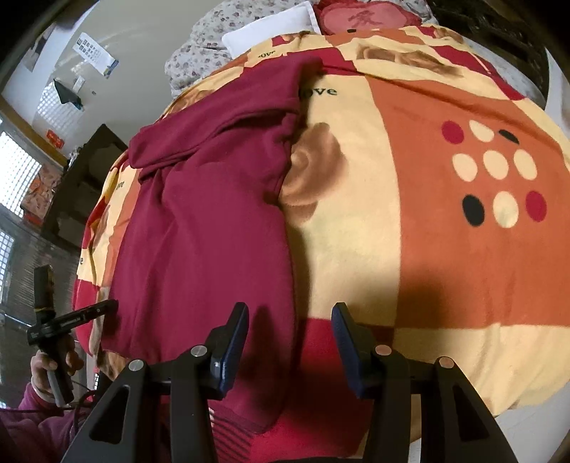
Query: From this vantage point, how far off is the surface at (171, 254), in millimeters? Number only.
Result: 233
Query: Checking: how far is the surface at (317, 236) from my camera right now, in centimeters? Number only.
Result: 17.1
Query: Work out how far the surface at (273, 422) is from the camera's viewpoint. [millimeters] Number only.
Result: 122
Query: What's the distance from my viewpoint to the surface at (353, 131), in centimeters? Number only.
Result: 20.7
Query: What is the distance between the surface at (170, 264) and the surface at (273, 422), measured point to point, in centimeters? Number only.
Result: 19.7
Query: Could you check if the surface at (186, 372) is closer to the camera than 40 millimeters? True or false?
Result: false
